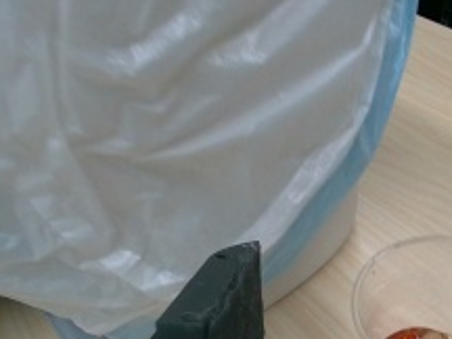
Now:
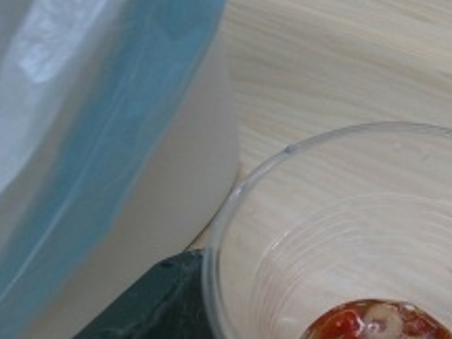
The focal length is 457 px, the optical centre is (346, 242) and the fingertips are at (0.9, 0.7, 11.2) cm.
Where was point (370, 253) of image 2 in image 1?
[431, 300]
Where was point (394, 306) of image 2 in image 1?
[441, 335]
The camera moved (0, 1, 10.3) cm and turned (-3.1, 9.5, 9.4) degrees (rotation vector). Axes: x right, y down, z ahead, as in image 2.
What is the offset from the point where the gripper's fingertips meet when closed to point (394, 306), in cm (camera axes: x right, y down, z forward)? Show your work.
In image 1: (441, 335)
Lens distortion: small
With the camera's turn undone = (441, 335) rotated by (3.1, -9.5, -9.4) degrees = (375, 298)
Shift in x = 375 − 394 = -19 px
Pixels from centre = 375 − 346 = 29 px
Depth = (focal length × move right − pixels from centre × move ahead) ÷ shift = (457 × 0 − 29 × 10.3) ÷ (-19) = (0 − 298.7) ÷ (-19) = -298.7 ÷ (-19) = 15.7 cm
Right of the camera = (x − centre x) × depth ÷ focal length = (394 − 346) × 15.7 ÷ 457 = 1.6 cm
Down from the camera = (y − centre y) × depth ÷ focal length = (306 − 242) × 15.7 ÷ 457 = 2.2 cm
From the fingertips = (right, down, depth) − fingertips = (1.6, 2.2, 15.7) − (0.9, 0.7, 11.2) = (0.7, 1.5, 4.5) cm
Would the fingertips close on that exact spot? no
